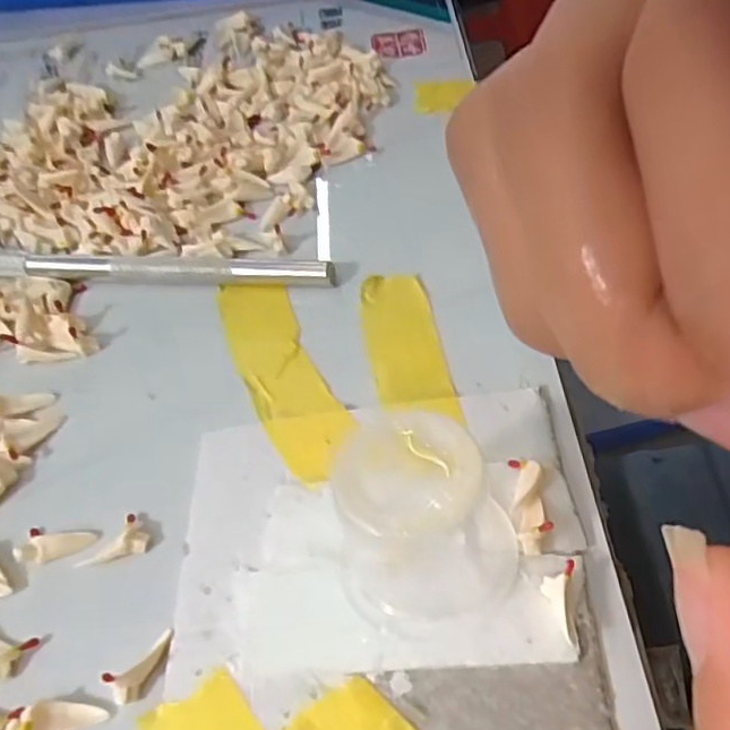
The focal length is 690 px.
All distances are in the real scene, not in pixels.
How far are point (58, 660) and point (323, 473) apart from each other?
2.71 inches

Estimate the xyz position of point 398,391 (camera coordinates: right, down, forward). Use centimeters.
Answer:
(1.1, 0.8, 18.6)

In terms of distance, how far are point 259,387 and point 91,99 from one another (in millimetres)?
171

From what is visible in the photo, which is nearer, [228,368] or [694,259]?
[694,259]

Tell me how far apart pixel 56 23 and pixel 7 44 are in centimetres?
2.5

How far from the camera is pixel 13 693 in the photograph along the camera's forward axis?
0.509 ft

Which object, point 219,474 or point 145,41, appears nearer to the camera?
point 219,474

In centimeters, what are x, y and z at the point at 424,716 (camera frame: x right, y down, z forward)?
(1.3, 6.9, 12.7)

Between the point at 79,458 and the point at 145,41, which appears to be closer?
the point at 79,458

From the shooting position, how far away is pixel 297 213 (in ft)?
0.808

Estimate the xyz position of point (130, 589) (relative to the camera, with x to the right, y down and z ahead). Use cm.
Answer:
(-5.1, 5.3, 16.5)

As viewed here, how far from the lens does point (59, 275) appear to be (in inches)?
9.51

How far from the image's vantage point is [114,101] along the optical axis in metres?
0.320

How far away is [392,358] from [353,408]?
2.0 centimetres

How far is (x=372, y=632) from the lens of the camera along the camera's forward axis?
0.451ft

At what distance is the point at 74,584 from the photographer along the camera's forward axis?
169 mm

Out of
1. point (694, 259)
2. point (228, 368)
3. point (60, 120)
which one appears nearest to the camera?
point (694, 259)

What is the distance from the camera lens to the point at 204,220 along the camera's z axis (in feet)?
0.810

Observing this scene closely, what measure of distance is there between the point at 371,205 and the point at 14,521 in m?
0.142

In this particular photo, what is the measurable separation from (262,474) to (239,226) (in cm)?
10.3

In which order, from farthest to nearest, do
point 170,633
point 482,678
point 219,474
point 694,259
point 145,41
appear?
point 145,41
point 219,474
point 170,633
point 482,678
point 694,259

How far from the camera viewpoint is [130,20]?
364mm

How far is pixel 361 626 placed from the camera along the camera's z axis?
0.455 feet
